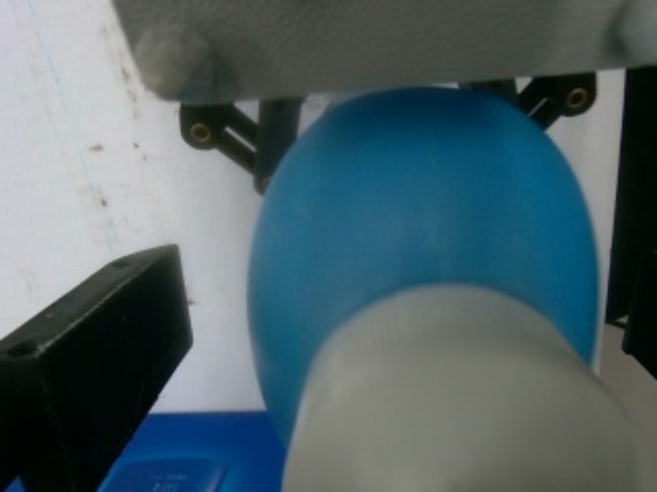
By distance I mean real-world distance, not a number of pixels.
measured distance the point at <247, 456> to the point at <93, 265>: 15.0 cm
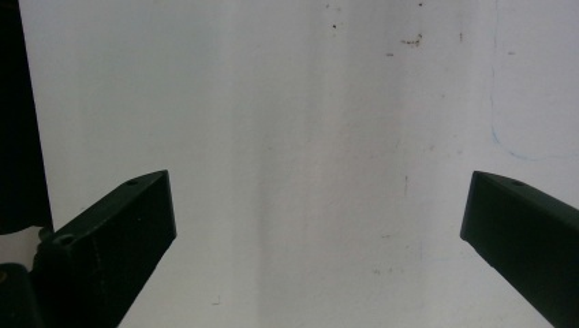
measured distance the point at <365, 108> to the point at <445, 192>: 8.6 cm
